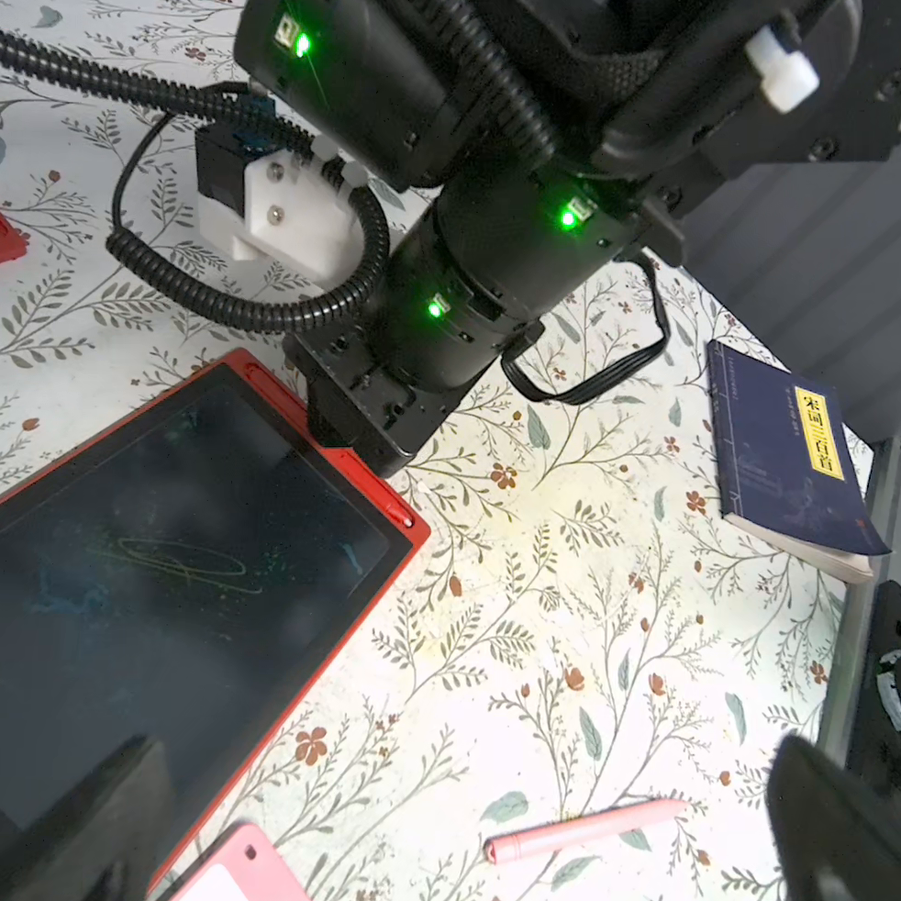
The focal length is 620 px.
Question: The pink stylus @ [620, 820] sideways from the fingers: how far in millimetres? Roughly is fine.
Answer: 77 to the right

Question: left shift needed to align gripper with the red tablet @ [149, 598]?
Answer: Yes

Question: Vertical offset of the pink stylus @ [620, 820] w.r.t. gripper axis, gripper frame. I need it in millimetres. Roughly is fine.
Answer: 214 down

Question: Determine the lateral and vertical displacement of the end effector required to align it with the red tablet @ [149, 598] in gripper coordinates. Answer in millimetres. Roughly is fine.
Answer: 132 to the left and 93 down

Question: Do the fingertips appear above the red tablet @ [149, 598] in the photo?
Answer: No

